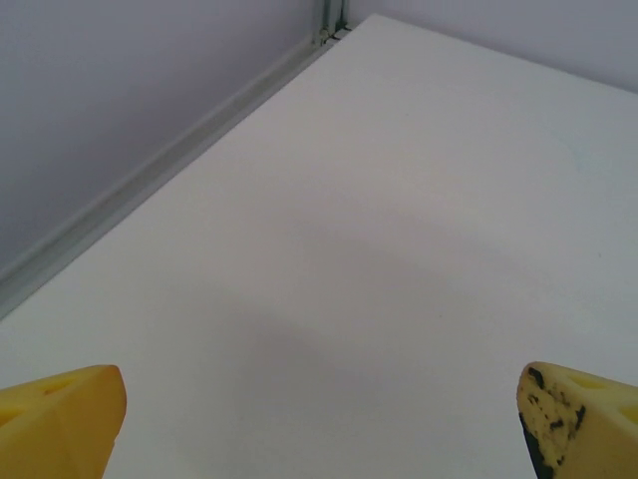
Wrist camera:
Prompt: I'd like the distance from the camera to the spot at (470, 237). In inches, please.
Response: 10.4 inches

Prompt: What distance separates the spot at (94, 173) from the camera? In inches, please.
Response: 12.2 inches

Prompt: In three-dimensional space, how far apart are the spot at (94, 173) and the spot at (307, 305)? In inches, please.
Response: 8.3 inches

